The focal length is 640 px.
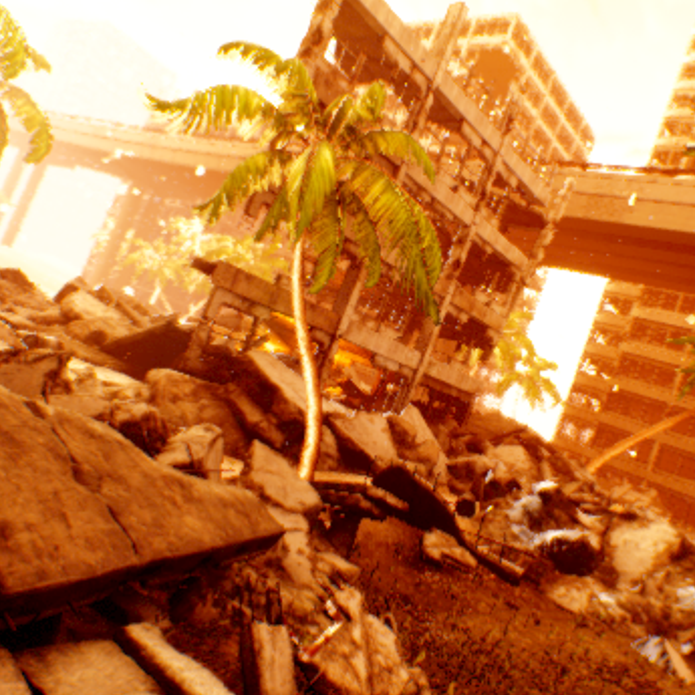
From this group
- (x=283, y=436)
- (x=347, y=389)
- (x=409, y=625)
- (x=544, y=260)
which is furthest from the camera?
(x=544, y=260)

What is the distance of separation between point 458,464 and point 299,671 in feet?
55.1

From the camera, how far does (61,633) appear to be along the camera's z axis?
4.80 metres

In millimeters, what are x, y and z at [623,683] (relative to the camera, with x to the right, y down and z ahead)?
(4310, 5184, 9949)

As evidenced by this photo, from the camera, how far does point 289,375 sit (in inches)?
708

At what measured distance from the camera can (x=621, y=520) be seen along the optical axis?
54.2 ft

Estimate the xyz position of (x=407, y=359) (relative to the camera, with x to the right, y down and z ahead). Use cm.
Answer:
(236, 39, 2421)

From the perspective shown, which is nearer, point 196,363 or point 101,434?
point 101,434

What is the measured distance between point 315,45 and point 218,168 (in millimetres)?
47103

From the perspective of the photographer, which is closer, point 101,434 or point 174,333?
point 101,434

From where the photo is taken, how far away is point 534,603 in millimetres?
12686

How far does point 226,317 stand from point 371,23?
20894mm

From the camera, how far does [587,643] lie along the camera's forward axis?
11.0 meters

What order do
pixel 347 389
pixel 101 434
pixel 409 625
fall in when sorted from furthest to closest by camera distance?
pixel 347 389
pixel 409 625
pixel 101 434

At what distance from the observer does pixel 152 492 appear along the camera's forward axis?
6.10 m

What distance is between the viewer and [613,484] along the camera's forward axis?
46856mm

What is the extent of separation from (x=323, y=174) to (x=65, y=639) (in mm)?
8281

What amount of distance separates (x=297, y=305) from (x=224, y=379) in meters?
5.79

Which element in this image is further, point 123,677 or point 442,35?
point 442,35

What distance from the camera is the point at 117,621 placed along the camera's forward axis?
219 inches

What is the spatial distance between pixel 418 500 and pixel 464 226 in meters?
14.3

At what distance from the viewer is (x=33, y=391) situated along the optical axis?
8123mm

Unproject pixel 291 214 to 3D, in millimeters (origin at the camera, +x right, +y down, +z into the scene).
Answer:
(-934, -2328, 11147)
